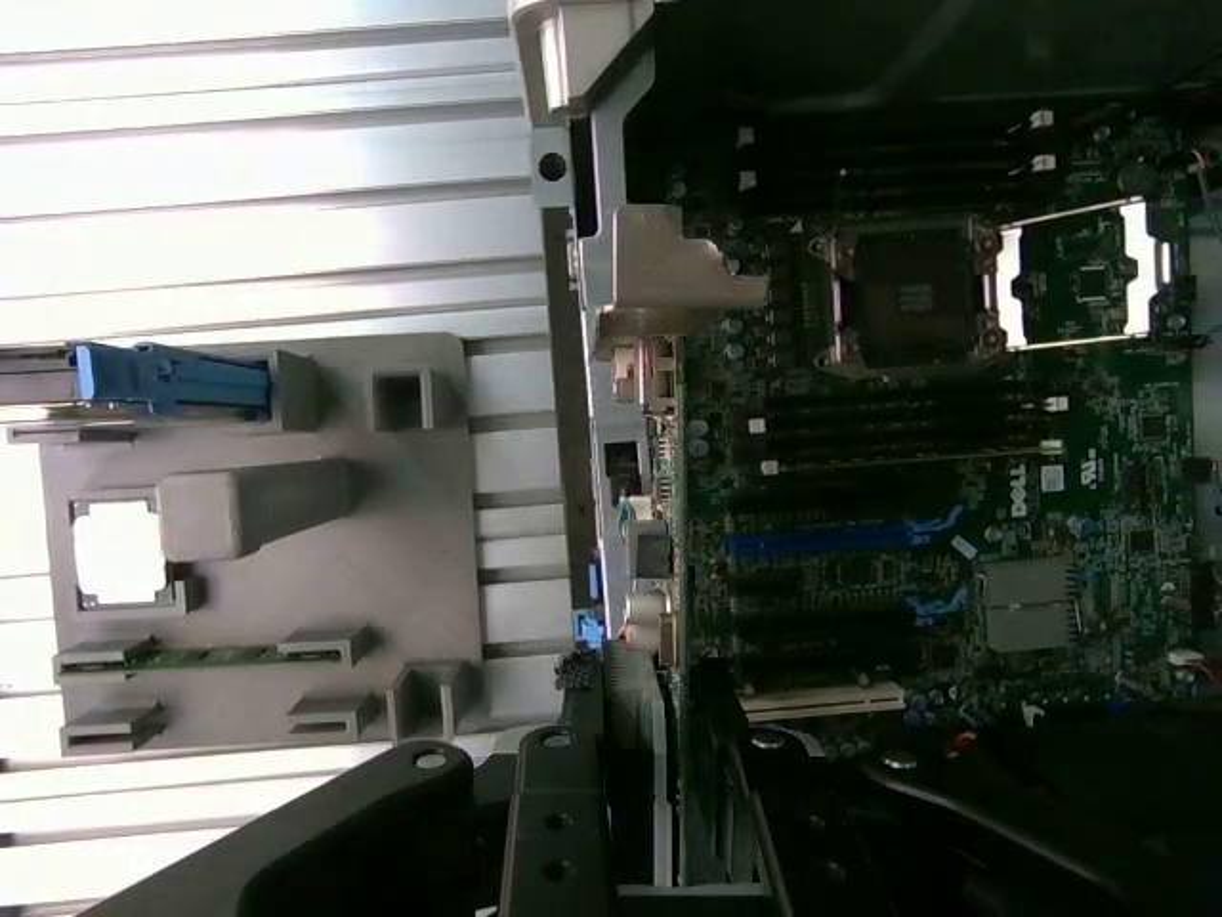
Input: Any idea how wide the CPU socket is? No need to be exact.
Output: 0.08 m.
